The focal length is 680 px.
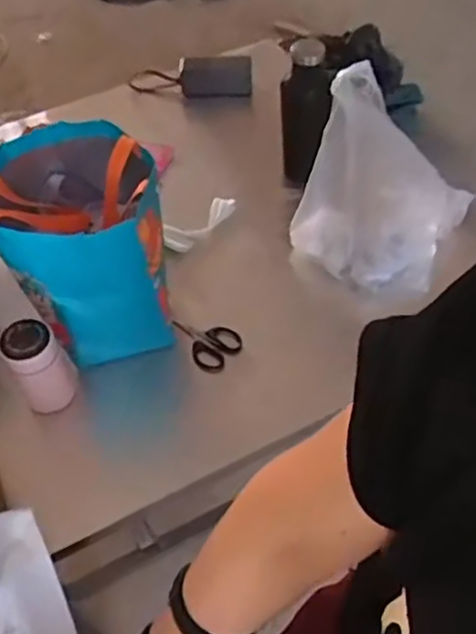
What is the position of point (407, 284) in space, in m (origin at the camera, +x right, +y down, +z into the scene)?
(0.240, -0.046, 0.964)

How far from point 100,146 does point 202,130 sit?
515 mm

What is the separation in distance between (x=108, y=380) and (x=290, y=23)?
1.964 m

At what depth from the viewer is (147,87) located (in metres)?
1.322

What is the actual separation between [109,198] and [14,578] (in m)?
0.467

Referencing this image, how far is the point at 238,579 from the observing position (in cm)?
47.2

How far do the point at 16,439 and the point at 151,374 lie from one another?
0.757 feet

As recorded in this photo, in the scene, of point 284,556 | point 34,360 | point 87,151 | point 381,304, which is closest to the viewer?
point 284,556

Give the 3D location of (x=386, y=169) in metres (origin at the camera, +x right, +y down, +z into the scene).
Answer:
(0.217, -0.216, 0.991)

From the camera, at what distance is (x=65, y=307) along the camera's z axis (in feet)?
2.729

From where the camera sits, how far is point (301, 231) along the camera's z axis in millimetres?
1018

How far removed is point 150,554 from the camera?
3.260ft

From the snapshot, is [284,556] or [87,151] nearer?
[284,556]

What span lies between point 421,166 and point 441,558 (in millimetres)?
778

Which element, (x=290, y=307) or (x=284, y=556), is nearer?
(x=284, y=556)

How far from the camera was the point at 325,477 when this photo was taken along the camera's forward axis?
40.8cm

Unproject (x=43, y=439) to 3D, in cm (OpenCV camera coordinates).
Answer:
(-29.1, 18.3, 101.4)

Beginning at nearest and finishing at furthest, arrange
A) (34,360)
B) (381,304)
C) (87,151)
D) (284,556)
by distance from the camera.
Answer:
(284,556) → (34,360) → (87,151) → (381,304)

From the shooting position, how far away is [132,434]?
1.018 metres

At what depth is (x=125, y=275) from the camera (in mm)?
783

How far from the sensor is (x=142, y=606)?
1.106 meters

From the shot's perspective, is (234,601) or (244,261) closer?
(234,601)

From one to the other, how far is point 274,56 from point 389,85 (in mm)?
646
